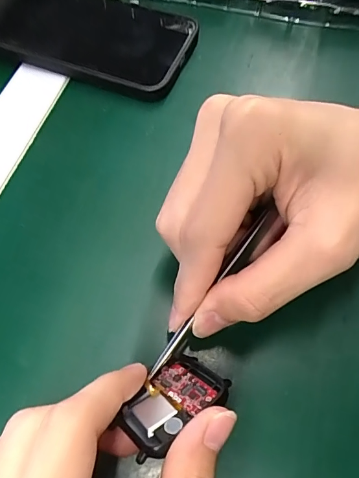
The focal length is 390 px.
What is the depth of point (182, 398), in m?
0.161
